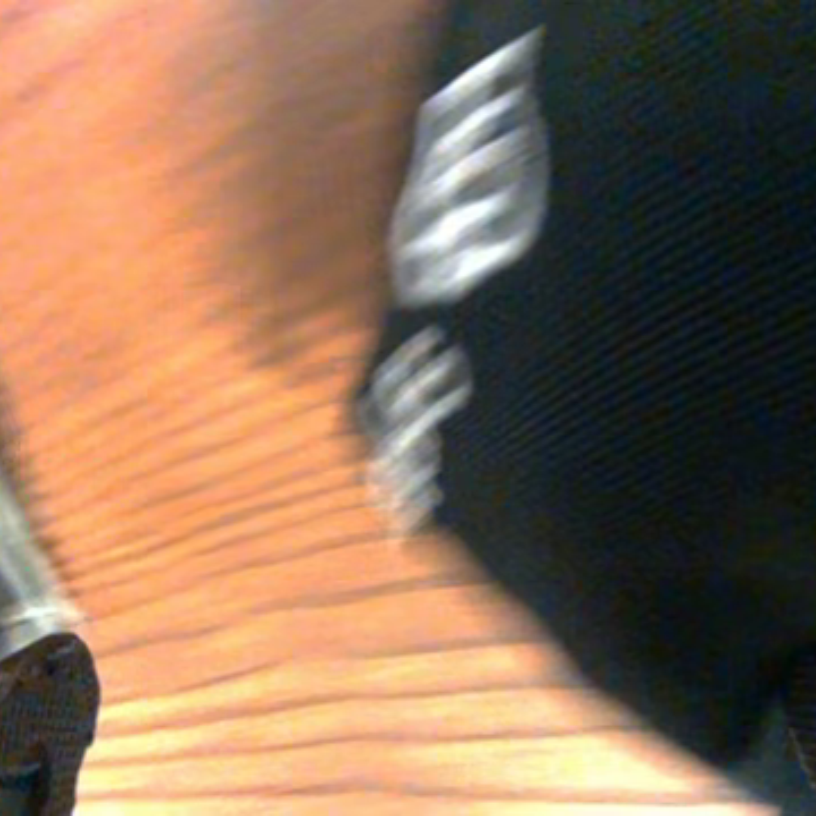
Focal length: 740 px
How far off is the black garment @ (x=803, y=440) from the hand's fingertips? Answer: About 5.4 cm straight-line.
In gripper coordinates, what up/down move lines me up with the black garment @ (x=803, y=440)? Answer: You'd move 2.9 cm up.
